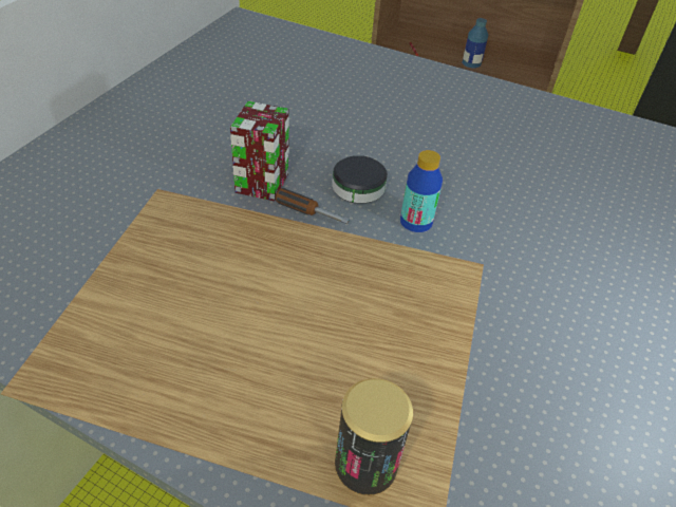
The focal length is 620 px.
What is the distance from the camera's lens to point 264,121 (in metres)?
0.89

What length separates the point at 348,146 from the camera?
106.6 cm

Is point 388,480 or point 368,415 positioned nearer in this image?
point 368,415

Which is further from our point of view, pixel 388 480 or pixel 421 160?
pixel 421 160

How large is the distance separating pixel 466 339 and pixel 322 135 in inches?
18.63

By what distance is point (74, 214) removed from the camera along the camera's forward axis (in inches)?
35.61

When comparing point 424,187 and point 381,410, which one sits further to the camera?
point 424,187

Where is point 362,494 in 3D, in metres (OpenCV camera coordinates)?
(0.025, 0.247, 0.632)

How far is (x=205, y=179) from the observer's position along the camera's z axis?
0.98m

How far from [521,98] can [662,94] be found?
1684 mm

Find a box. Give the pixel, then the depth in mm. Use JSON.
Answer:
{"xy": [260, 150], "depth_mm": 889}

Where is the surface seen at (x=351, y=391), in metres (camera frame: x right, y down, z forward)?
(0.012, 0.130, 0.581)

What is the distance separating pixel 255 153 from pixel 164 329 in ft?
0.95

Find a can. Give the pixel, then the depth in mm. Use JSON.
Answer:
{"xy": [359, 179], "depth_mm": 948}

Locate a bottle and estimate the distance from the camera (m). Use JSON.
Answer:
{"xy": [421, 192], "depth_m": 0.869}

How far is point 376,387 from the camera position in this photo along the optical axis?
0.59m

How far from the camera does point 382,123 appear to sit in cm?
112.2

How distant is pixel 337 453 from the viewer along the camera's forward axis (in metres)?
0.62

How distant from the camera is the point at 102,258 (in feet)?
2.78

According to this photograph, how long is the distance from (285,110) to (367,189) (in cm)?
17.0
